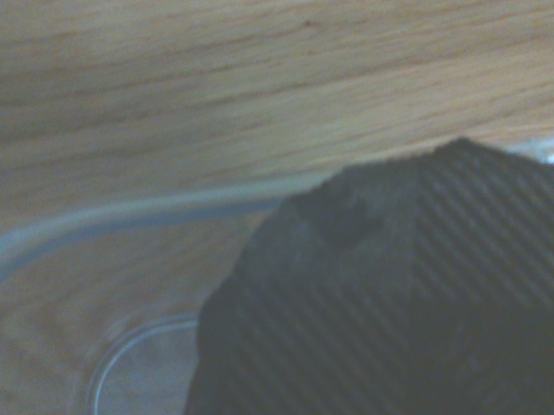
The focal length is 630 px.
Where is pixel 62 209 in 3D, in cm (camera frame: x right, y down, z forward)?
(-6.3, 0.0, 18.5)

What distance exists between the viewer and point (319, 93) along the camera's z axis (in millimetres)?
198

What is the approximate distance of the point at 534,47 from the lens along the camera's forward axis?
20.7 centimetres

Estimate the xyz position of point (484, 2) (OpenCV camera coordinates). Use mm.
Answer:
(67, -67, 209)

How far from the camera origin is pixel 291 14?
0.202 m

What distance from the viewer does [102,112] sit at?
0.627 feet

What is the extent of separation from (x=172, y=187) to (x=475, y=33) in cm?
10.9

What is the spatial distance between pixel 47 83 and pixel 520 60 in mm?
148

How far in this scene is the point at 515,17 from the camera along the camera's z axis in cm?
20.9

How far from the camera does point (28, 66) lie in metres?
0.191

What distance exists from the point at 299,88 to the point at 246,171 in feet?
0.104

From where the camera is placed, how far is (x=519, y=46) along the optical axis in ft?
0.678

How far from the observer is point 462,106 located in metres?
0.201

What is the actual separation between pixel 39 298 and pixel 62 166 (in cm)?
3.9

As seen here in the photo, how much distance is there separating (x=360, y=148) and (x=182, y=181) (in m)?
0.056

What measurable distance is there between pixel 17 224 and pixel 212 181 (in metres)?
0.057

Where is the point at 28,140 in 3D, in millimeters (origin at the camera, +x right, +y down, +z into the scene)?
(-73, -20, 187)

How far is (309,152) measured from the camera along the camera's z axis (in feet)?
0.639
